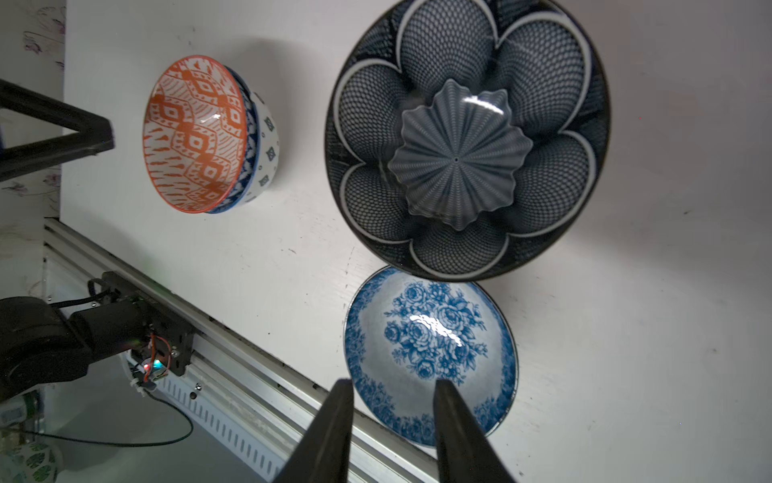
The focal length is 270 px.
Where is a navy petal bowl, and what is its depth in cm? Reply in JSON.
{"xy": [463, 138], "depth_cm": 15.1}
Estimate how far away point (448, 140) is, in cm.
15.3
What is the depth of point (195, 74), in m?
0.23
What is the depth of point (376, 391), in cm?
20.1
